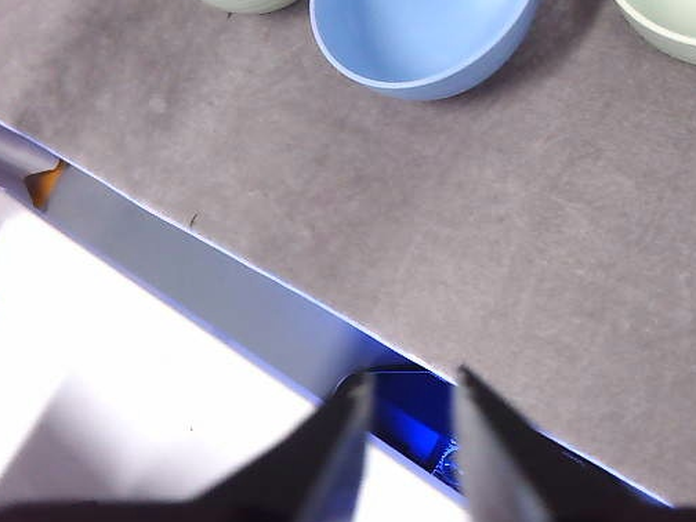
end effector lateral offset to the blue bowl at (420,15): Right by 0.5 cm.
depth of the blue bowl: 39.1 cm.
TCP vertical move in camera frame for the blue bowl: Up.
